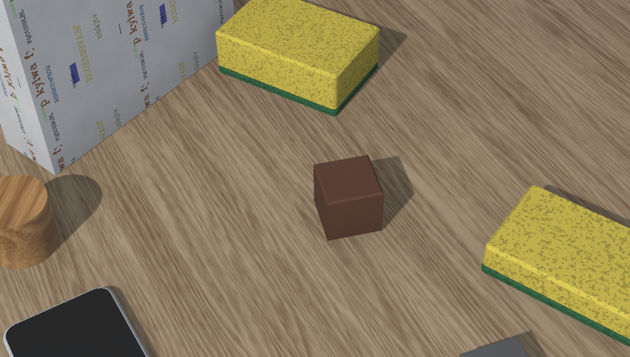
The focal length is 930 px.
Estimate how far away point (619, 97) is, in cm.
72.9
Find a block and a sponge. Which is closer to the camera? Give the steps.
Block: pixel (348, 197), depth: about 60.6 cm
Sponge: pixel (299, 52), depth: about 70.7 cm
Compare the depths: 60.6 < 70.7
Closer to the camera: block
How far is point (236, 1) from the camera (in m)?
0.824
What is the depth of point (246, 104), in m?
0.728
